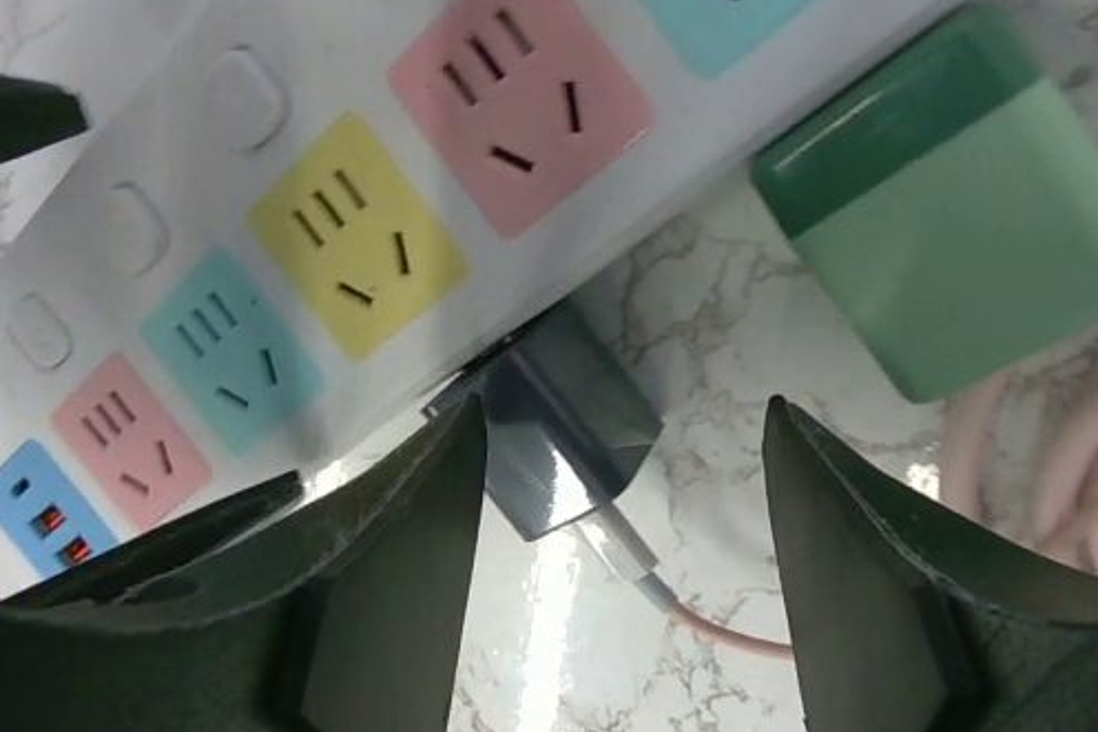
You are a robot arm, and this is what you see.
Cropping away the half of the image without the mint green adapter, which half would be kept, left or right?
right
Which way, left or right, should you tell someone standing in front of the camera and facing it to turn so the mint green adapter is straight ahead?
left
